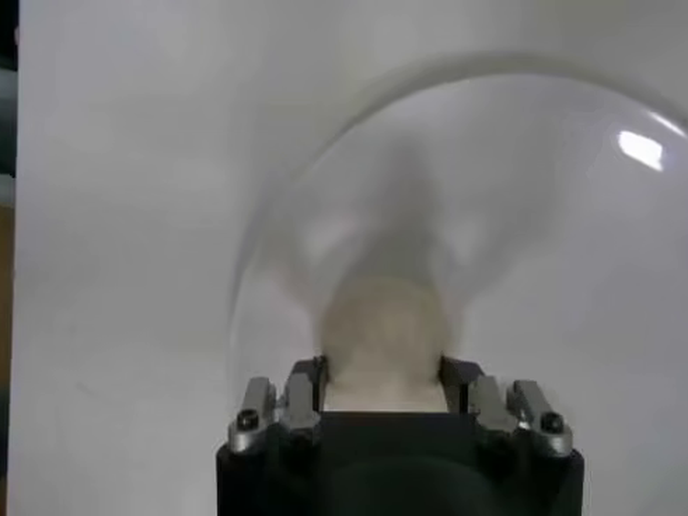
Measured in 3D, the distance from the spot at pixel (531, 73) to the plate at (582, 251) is 106 millimeters.
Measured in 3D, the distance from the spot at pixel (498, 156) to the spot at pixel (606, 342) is 130 millimeters.
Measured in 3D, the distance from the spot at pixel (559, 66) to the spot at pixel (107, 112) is 263 millimeters.
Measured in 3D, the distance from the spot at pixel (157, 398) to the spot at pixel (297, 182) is 151 millimeters.
